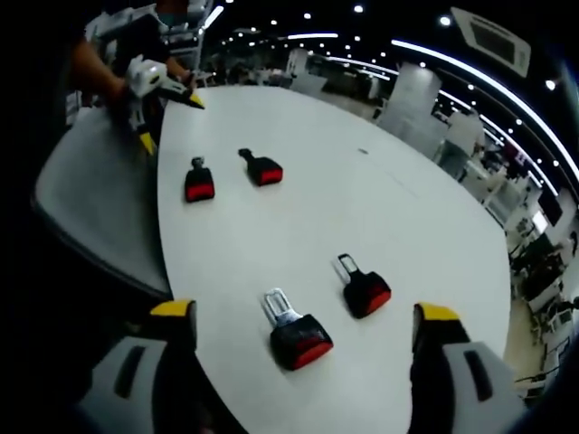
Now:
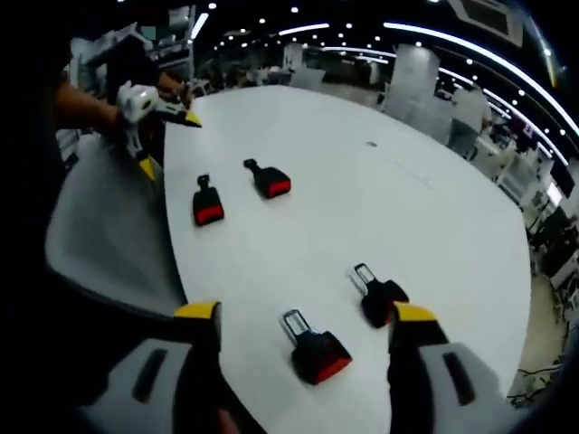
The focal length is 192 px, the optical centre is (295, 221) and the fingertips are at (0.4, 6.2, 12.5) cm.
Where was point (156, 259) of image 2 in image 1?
[141, 226]
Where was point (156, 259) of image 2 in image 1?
[140, 226]
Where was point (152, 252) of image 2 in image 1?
[137, 219]
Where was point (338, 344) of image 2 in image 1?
[320, 328]
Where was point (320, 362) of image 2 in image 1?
[300, 346]
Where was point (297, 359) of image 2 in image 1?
[275, 341]
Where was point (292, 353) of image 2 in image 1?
[271, 334]
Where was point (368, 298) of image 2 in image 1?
[350, 288]
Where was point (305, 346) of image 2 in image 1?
[284, 328]
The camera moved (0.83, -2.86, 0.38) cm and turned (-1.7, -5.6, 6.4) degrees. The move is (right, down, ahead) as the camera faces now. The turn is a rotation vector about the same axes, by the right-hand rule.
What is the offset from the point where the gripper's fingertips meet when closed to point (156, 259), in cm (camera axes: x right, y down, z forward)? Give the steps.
Same point in image 1: (141, 226)
Lens distortion: too large to triangulate
Depth by eye ≈ 21.9 cm
Right of the camera ≈ -19.9 cm
Down from the camera ≈ 5.3 cm
Offset = (right, down, depth) - fingertips = (-19.9, 5.3, 21.9) - (0.4, 6.2, 12.5) = (-20.3, -0.9, 9.4) cm
Between the fingers? no
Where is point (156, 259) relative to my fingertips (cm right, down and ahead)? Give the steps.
Same point in image 1: (140, 226)
Lens distortion: too large to triangulate
Depth by eye ≈ 21.7 cm
Right of the camera ≈ -19.9 cm
Down from the camera ≈ 5.4 cm
Offset = (right, down, depth) - fingertips = (-19.9, 5.4, 21.7) - (0.4, 6.2, 12.5) = (-20.3, -0.8, 9.2) cm
Between the fingers? no
